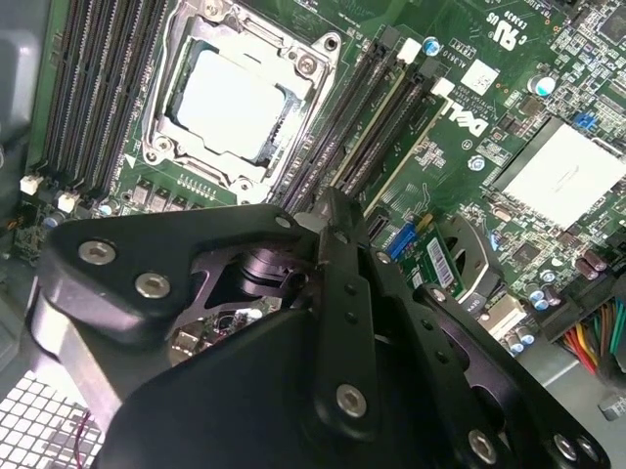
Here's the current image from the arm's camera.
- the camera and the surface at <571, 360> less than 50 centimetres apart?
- Yes.
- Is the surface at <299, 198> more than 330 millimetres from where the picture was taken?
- No.
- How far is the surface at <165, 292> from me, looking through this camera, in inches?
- 2.9 inches.
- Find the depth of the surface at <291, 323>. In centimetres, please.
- 8.5 centimetres.
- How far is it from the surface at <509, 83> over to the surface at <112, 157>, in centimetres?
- 20.3 centimetres.
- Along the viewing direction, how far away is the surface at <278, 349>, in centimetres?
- 7.7 centimetres.
